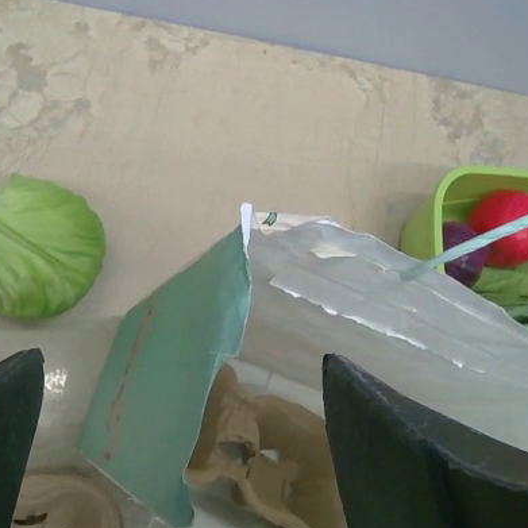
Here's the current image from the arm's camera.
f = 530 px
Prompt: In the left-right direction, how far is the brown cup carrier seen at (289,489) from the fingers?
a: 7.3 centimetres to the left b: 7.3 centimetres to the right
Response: b

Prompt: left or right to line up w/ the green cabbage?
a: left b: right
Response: a

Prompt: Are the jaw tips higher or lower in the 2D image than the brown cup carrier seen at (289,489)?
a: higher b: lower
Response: a

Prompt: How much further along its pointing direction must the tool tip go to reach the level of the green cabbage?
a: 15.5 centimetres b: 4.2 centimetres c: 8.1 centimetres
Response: a

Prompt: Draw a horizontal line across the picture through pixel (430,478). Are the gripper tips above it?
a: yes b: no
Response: a

